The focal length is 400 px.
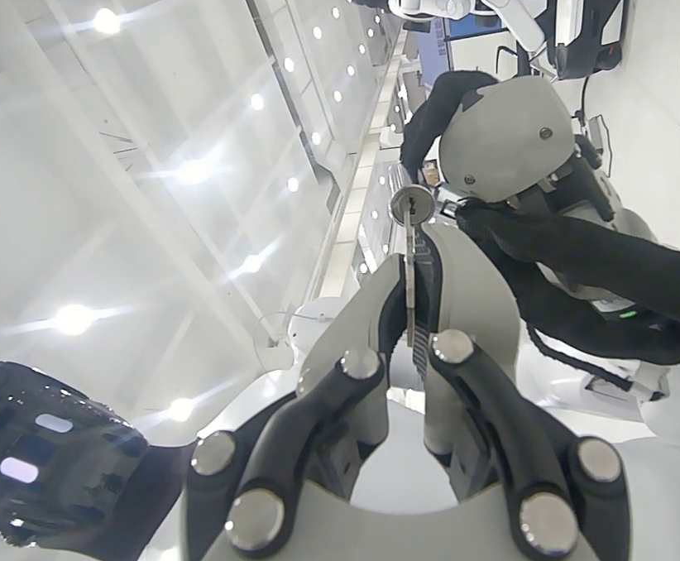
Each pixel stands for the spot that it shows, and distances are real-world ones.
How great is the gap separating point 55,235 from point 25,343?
2.754 feet

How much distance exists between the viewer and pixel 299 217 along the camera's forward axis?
18.582 ft

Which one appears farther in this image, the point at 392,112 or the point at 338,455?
the point at 392,112

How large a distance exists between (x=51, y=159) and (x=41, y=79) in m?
0.615

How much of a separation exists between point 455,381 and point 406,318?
0.102ft

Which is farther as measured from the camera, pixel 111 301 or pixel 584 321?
pixel 111 301

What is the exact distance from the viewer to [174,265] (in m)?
4.044

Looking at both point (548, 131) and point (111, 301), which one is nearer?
point (548, 131)

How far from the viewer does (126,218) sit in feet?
12.135

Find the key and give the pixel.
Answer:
(409, 246)

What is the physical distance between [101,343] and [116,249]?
81.0cm

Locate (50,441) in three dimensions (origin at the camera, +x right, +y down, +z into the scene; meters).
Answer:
(-0.307, 0.171, 0.456)

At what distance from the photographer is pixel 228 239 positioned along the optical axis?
473.4 centimetres

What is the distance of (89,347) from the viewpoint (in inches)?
137.39

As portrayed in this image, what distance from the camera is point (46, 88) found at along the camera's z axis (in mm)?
3157

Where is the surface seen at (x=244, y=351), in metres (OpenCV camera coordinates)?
(-1.002, 0.751, 4.564)

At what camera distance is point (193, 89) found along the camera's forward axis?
4.324m

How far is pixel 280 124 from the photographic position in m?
5.375
